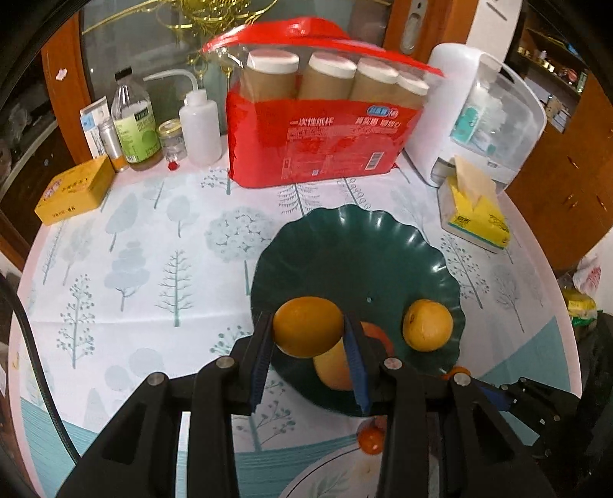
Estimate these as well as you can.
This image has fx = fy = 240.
### How far does the camera sit from the dark green scalloped plate at pixel 345,245? (in millimeters) Tell me briefly.
Somewhere near 281 millimeters.

### How much further from the camera does the spot at 150,176 appear to be than the spot at 300,220? (in millimeters) Tell me briefly.
Looks like 55 millimeters.

### What's the camera's distance to the tissue box at pixel 477,215? (in millimeters) Tell me briefly.
The depth is 289 millimeters.

### Would you say the spot at 199,254 or the spot at 303,385 is farther from the camera? Tell me briefly.
The spot at 199,254 is further.

### Give me the range from the camera to the spot at 351,258. (in millimeters) Tell me briefly.
The camera is 274 millimeters from the spot at 351,258.

### Which is the more distant of the spot at 246,134 and the spot at 504,264? Tell me briefly.
The spot at 504,264 is more distant.

### dist the dark green scalloped plate at pixel 345,245 to the spot at 300,220? (in millimeters) Tell me briefly.
That's roughly 62 millimeters.

### Quick check: how far is the spot at 150,176 from the tissue box at pixel 477,215? (in millimeters) Tell me briefly.
Approximately 540 millimeters.

